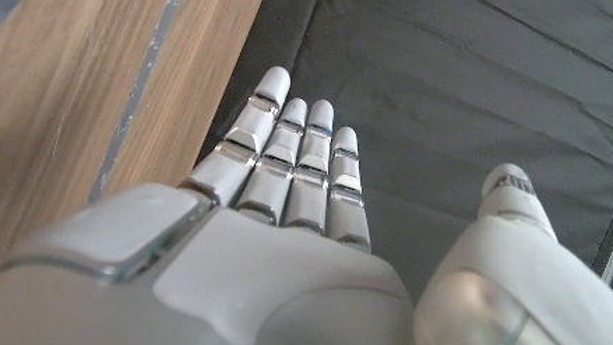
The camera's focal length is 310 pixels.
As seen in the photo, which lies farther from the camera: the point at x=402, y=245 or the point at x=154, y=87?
The point at x=402, y=245

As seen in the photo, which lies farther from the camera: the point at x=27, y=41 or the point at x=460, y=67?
The point at x=460, y=67

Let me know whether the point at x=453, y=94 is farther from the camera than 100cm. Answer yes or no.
No

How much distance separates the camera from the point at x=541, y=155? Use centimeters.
58.1cm

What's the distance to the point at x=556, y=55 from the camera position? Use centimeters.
55.2cm

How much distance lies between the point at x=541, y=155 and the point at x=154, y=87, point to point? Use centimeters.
68.1cm

